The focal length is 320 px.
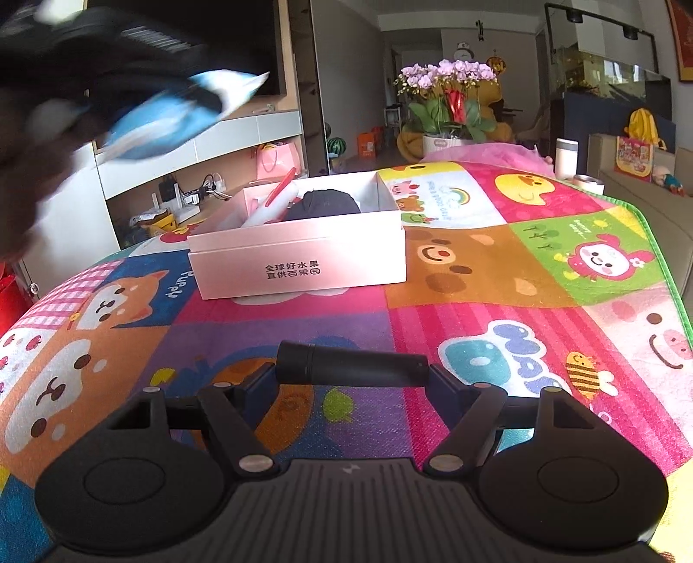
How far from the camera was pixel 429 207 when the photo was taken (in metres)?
0.476

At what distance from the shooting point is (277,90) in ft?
6.592

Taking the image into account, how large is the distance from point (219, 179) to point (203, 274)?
1.932m

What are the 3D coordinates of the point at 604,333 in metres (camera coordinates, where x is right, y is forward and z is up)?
(0.228, 0.225, -0.038)

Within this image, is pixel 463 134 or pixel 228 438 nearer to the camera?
pixel 228 438

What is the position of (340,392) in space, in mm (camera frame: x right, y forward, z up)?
(-7, 189, -61)

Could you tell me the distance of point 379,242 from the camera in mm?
271

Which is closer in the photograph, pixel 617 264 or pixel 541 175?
pixel 617 264

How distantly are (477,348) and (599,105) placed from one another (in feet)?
7.330

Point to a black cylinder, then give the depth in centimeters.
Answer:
[352,368], 12.4 centimeters

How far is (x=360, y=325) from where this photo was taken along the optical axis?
244mm

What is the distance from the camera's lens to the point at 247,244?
27.1 centimetres

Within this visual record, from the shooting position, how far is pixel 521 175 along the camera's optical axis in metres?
0.518

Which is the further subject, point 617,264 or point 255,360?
point 617,264

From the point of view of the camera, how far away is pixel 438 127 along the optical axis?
1.117 metres

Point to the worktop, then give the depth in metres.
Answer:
[498, 277], 0.302 metres

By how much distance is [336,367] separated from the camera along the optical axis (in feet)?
0.404

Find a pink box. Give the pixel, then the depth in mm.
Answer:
(298, 255), 274 mm

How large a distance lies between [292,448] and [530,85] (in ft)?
17.901

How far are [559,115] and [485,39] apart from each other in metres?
3.389
